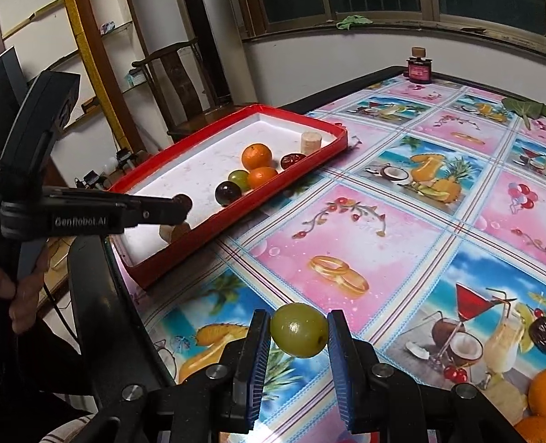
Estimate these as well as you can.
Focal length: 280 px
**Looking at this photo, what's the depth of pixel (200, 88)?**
~70.5 in

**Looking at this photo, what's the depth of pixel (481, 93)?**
~18.0 in

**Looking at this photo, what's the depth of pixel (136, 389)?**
~2.6 in

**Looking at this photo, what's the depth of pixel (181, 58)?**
~62.3 in

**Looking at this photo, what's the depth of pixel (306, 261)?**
~9.1 in

